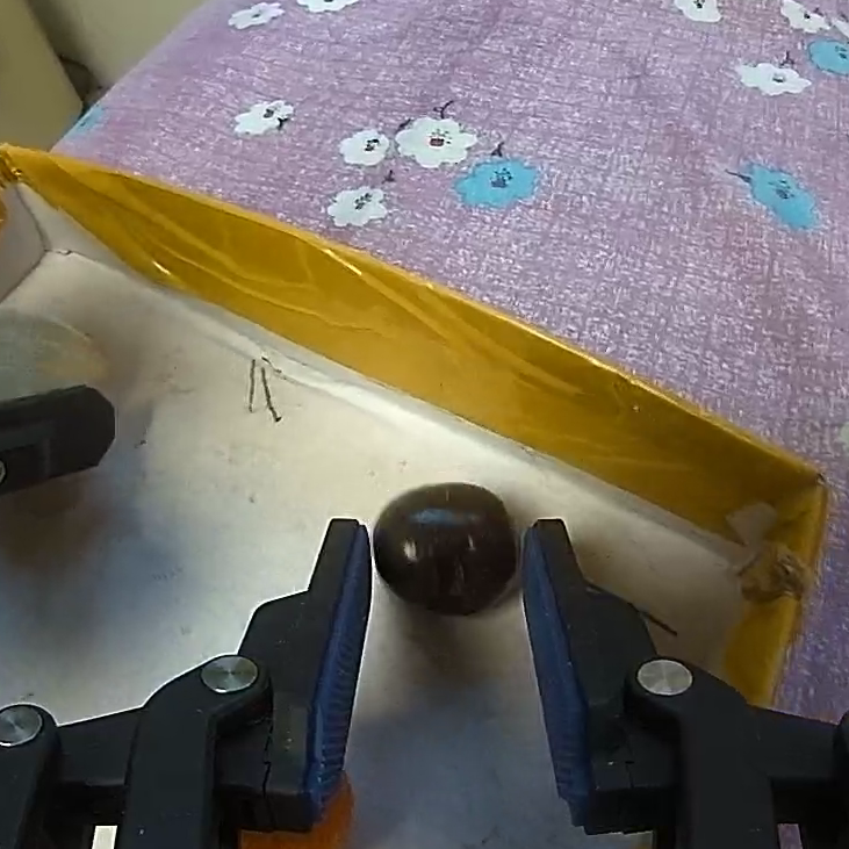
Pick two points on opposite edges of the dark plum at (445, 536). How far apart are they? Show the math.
Actual size ≈ 2.5 cm
Endpoints: (445, 483), (445, 616)
Size in pixels = 616 - 483 = 133 px
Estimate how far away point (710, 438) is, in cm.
10.9
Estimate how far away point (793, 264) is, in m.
0.170
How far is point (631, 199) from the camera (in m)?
0.193
